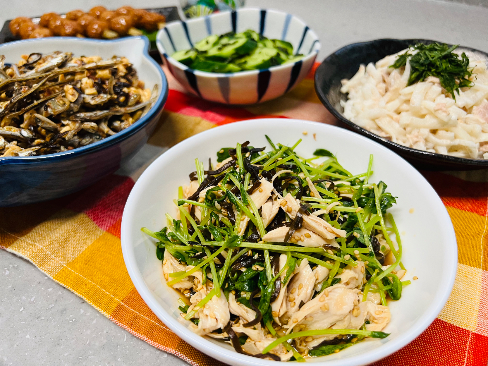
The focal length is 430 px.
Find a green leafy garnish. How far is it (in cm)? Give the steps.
Location: (437, 66)
Endpoints: (399, 56), (471, 75)
Size in pixels = √((471 − 399)² + (75 − 56)²) = 74 px
Actual size ≈ 5.5 cm
Distance = focal length × actual size / size in pixels = 430 × 5.5 / 74 = 32.0 cm
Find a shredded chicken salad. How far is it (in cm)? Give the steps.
Location: (282, 253)
Endpoints: (143, 228), (409, 280)
Size in pixels = √((409 − 143)² + (280 − 228)²) = 271 px
Actual size ≈ 14.1 cm
Distance = focal length × actual size / size in pixels = 430 × 14.1 / 271 = 22.4 cm
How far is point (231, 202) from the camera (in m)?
0.232
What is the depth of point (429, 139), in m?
0.301
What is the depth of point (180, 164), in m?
0.264
